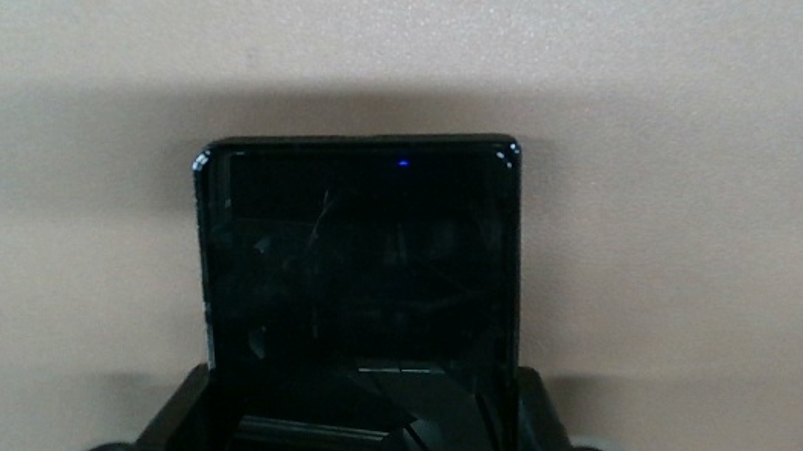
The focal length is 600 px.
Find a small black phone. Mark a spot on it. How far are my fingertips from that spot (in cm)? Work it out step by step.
Where the fingertips would meet: at (365, 391), depth ~ 16.4 cm
Small black phone: at (359, 258), depth ~ 13.0 cm
Ahead = object depth - fingertip depth = 13.0 - 16.4 = -3.4 cm
Right of the fingertips ~ 0.1 cm
Down from the fingertips ~ -4.2 cm
Distance = sqrt(ahead**2 + right**2 + down**2) = sqrt((-3.4)**2 + 0.1**2 + (-4.2)**2) = 5.4 cm
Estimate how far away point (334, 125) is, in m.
0.14
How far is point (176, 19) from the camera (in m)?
0.13
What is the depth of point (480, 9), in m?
0.13
